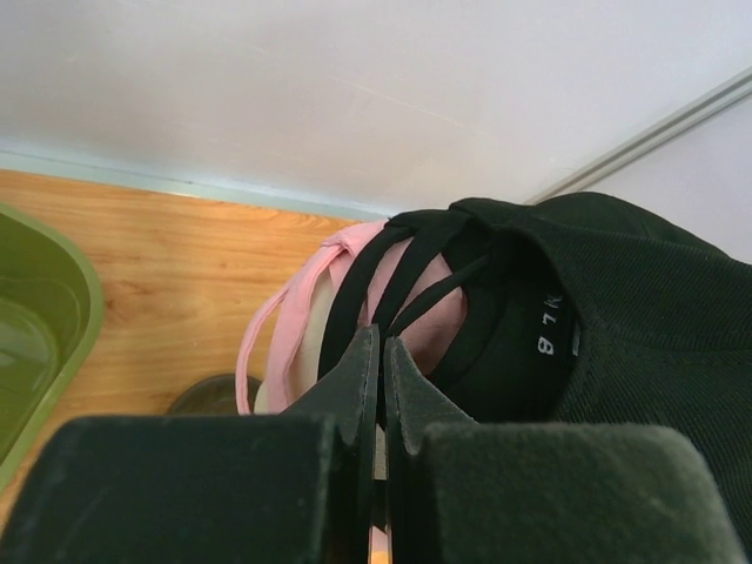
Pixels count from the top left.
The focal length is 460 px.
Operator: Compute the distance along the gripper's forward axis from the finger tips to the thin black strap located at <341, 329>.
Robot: Close to 14 mm.
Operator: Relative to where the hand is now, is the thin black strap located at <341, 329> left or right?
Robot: Pretty sure it's left.
